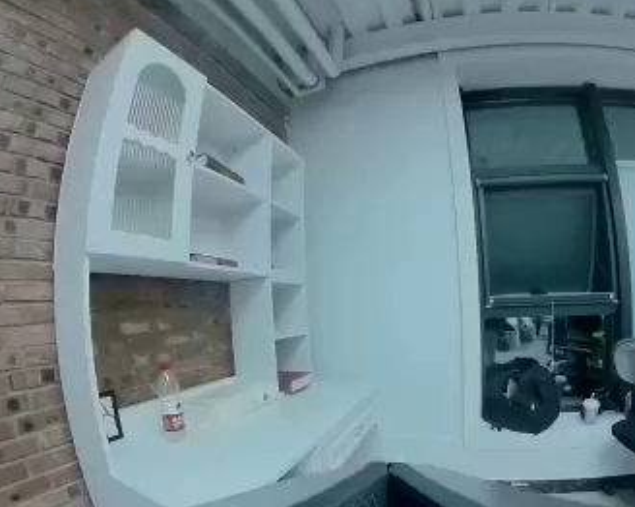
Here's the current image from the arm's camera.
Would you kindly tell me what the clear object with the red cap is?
It is a plastic bottle.
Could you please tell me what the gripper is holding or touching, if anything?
The gripper doesn't appear to be holding or touching anything.
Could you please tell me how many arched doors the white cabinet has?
One door.
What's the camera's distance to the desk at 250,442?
0.71m.
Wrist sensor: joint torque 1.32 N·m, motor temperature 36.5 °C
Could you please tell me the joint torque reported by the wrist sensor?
1.32 N·m
